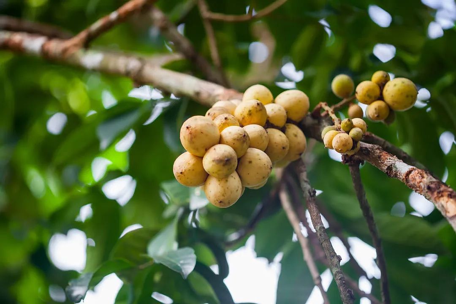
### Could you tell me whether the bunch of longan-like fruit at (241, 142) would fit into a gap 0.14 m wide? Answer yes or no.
yes

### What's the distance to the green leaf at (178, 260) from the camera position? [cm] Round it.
62 cm, roughly.

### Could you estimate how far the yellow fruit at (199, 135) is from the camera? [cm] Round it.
Close to 54 cm.

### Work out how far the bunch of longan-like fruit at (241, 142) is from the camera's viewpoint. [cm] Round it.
55 cm.

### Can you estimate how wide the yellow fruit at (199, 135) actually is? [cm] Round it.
About 3 cm across.

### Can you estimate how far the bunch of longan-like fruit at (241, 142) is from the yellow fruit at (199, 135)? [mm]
The distance is about 38 mm.

